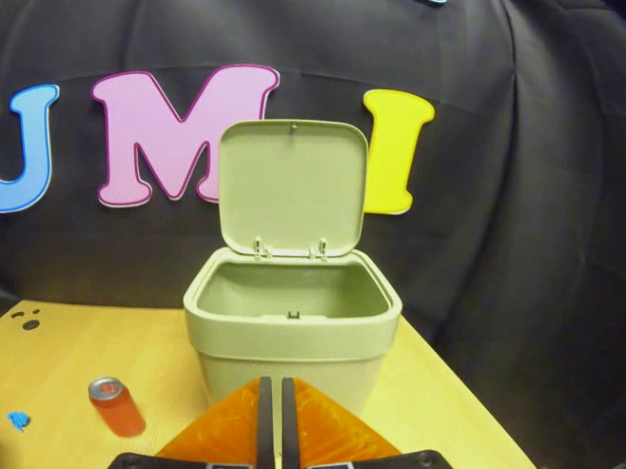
How wide does the lid located at x=292, y=163 measure in centimeters? Digits only. 19
Depth to the lid located at x=292, y=163, please. Measure in centimeters. Digits only. 36
What depth does the camera see the red pop can at in centimeters? Digits only. 32
How much is the distance from the lid located at x=292, y=163 to the red pop can located at x=109, y=398 in centimeters? Digits only. 42
